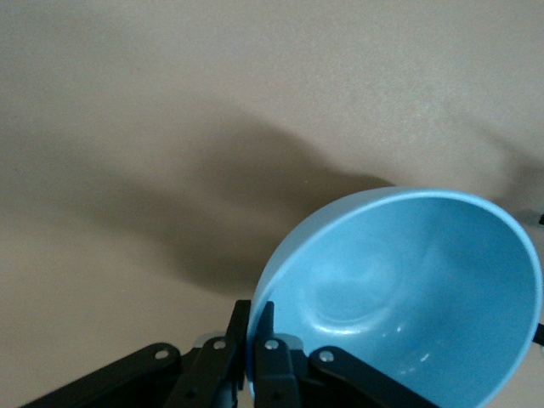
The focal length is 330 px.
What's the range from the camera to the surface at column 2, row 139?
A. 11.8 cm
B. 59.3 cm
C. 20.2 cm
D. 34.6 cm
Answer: C.
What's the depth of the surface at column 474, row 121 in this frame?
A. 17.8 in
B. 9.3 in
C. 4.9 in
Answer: B.
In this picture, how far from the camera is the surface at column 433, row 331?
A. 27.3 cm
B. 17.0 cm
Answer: B.
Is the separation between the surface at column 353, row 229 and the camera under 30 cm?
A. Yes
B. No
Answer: A.
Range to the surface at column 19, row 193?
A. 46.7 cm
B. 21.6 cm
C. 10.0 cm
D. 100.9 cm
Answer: B.
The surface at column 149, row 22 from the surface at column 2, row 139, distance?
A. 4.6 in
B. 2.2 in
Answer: A.
